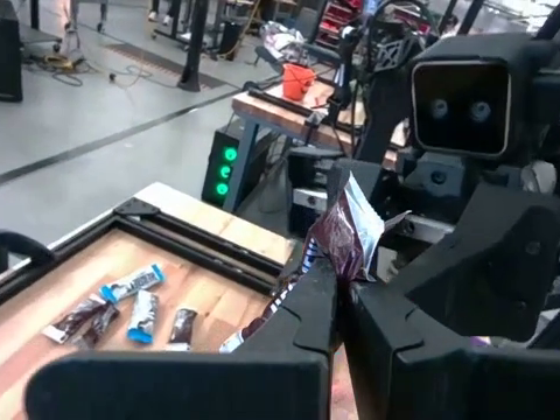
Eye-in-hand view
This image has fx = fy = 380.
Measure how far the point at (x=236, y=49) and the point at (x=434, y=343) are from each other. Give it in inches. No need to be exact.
235 inches
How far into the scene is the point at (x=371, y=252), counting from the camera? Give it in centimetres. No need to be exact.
9 centimetres
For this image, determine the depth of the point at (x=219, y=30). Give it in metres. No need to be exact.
5.36 metres
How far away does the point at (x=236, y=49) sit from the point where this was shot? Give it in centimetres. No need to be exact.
552 centimetres
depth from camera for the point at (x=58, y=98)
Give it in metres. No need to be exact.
3.26 metres
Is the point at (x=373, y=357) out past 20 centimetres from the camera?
no
